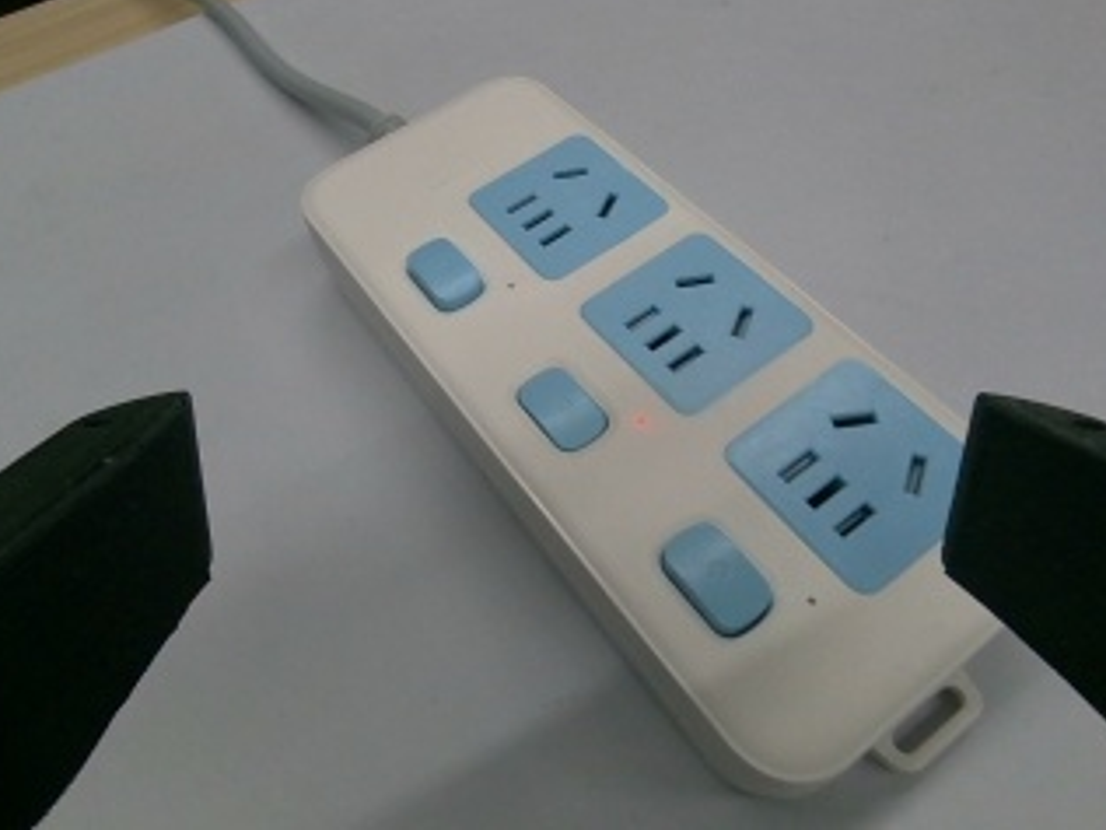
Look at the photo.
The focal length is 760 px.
How wide should I open the fingers to get around the blue button near (708, 569)? 0.5 inches
What is the real-world size of the blue button near (708, 569) at its longest? 0.7 inches
Please determine how far apart the blue switch near (442, 271) and the power strip near (719, 457) are. 2.7 inches
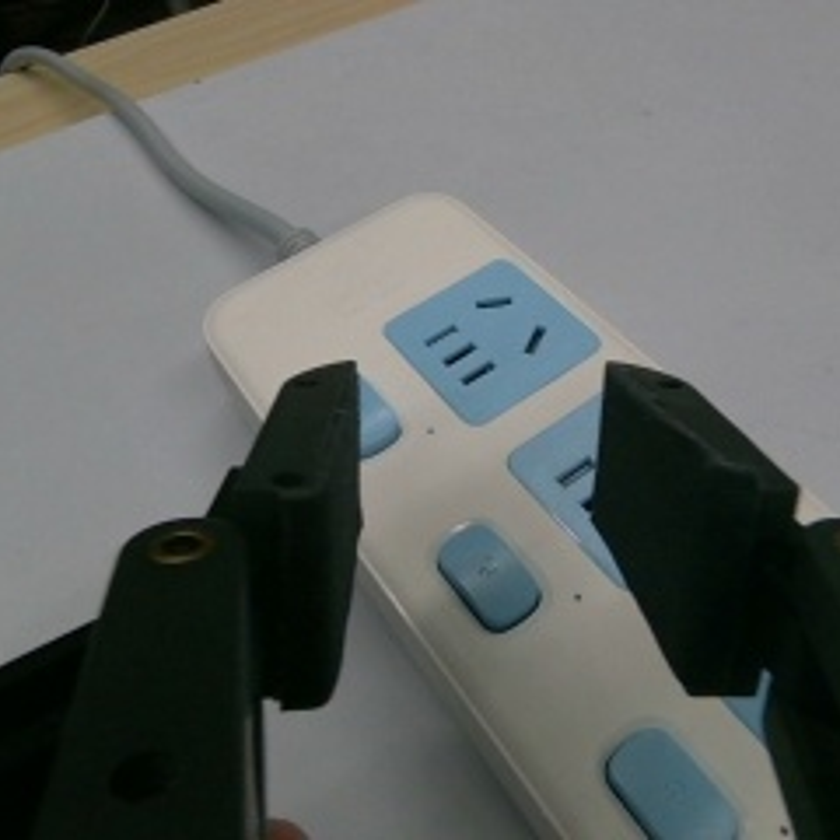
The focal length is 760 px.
Please determine how far apart the power strip near (414, 295) and the blue button near (484, 572) are. 2.6 inches
